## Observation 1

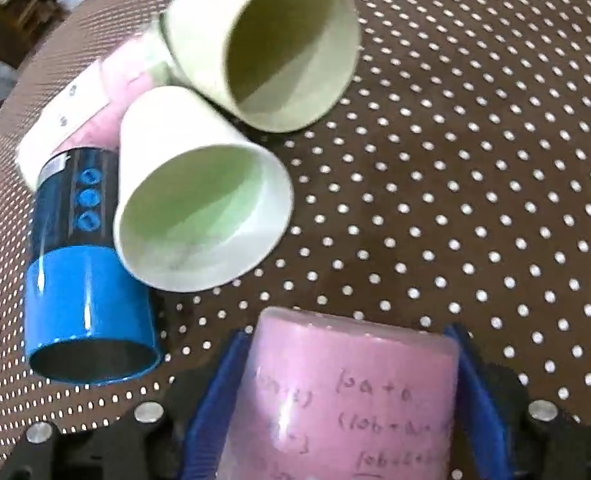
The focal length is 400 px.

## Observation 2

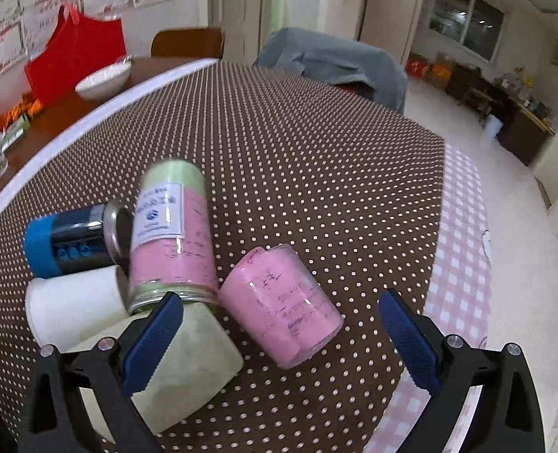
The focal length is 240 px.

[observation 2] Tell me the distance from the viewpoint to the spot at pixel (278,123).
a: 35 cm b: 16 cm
a
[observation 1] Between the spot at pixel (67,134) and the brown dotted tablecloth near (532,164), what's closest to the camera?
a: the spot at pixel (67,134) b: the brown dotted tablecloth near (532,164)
b
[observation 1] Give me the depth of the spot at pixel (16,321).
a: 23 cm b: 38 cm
a
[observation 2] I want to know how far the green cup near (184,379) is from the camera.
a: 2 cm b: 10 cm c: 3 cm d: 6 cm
b
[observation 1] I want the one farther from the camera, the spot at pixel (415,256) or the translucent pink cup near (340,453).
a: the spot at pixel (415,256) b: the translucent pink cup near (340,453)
a
